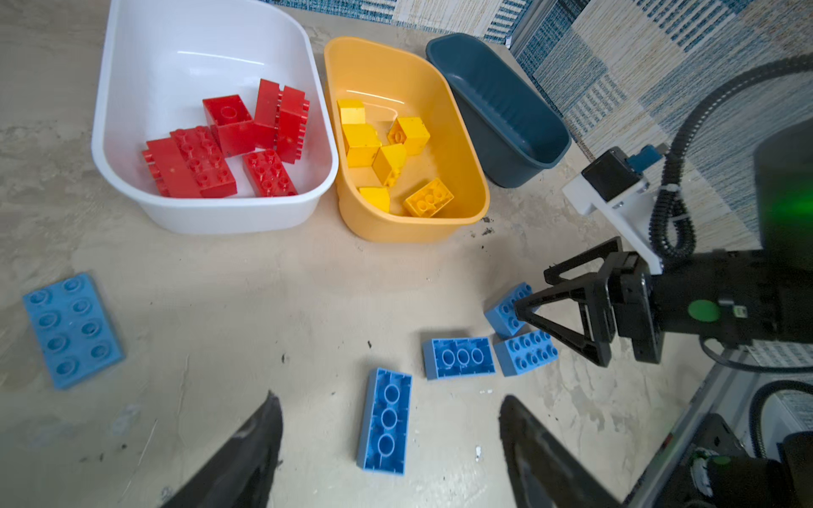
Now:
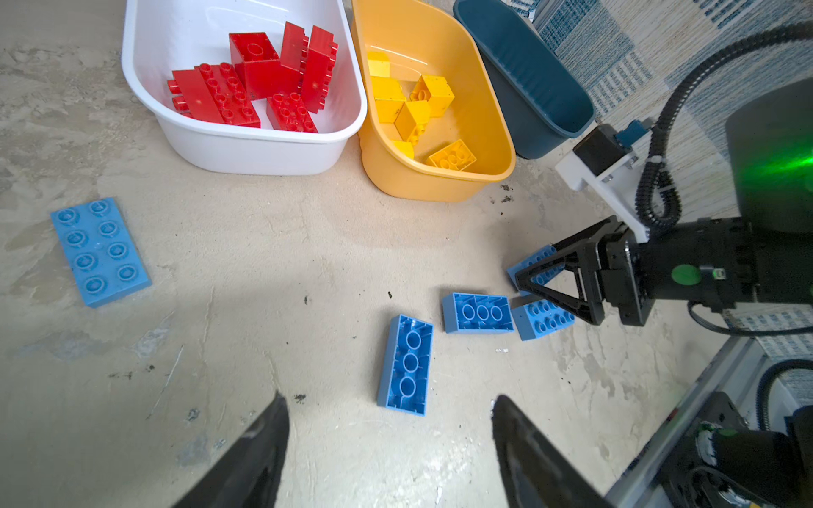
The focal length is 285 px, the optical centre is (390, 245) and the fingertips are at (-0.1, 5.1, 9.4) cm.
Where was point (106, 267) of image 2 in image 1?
[77, 347]
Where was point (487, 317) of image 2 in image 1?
[468, 360]
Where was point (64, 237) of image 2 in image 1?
[36, 320]
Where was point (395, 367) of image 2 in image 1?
[373, 424]
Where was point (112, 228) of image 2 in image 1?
[85, 306]
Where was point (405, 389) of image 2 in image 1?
[384, 448]
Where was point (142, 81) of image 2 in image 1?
[112, 165]
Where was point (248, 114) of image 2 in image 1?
[223, 175]
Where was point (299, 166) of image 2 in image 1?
[274, 223]
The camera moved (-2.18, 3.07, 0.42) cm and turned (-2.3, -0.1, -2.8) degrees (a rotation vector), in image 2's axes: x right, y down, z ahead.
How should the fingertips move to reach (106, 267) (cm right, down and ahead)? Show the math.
Match in image 1: (77, 347)
Lens distortion: small, but non-square pixels can throw off triangulation
Estimated depth ~ 17.9 cm
Right of the camera = (x - centre x) * depth / focal length = (106 - 390) * 17.9 / 285 = -17.8 cm
Down from the camera = (y - centre y) * depth / focal length = (267 - 245) * 17.9 / 285 = 1.4 cm
Offset = (right, down, depth) - fingertips = (-17.8, 1.4, 17.9) - (-0.1, 5.1, 9.4) = (-17.7, -3.7, 8.5) cm
Between the fingers? no
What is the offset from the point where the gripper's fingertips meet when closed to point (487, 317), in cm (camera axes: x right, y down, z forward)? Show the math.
Match in image 1: (468, 360)
Lens distortion: small, but non-square pixels can throw off triangulation
Estimated depth ~ 26.1 cm
Right of the camera ~ 8.9 cm
Down from the camera ~ 6.2 cm
Offset = (right, down, depth) - fingertips = (8.9, 6.2, 26.1) - (-0.1, 5.1, 9.4) = (9.0, 1.1, 16.7) cm
Between the fingers? no
